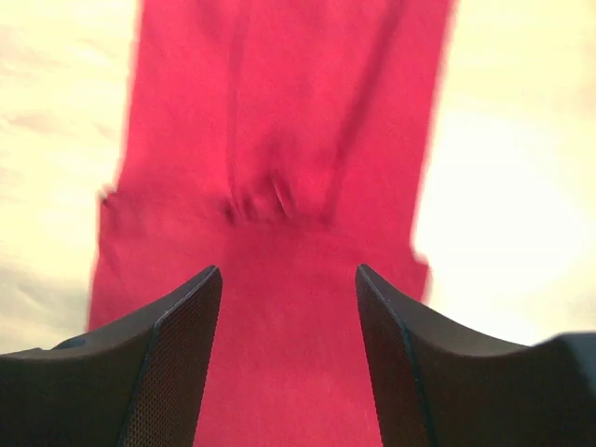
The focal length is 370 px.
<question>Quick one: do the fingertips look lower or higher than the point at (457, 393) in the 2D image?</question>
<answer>higher</answer>
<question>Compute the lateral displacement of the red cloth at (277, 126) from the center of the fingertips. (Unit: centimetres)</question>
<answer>left 1.0 centimetres</answer>
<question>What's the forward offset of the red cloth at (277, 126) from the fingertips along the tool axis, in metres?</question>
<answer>~0.149 metres</answer>
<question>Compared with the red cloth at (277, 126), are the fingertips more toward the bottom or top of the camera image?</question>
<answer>bottom</answer>
